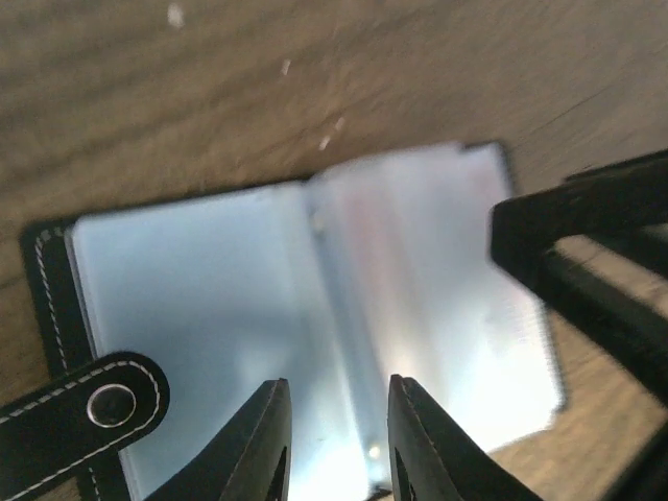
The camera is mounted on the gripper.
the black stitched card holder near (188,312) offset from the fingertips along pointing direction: 2.0 cm.
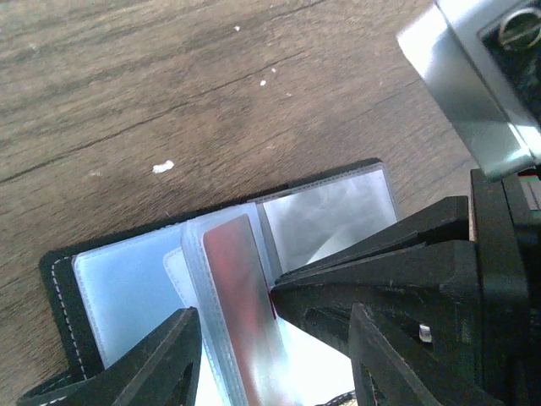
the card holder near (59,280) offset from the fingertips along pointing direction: 2.4 cm.
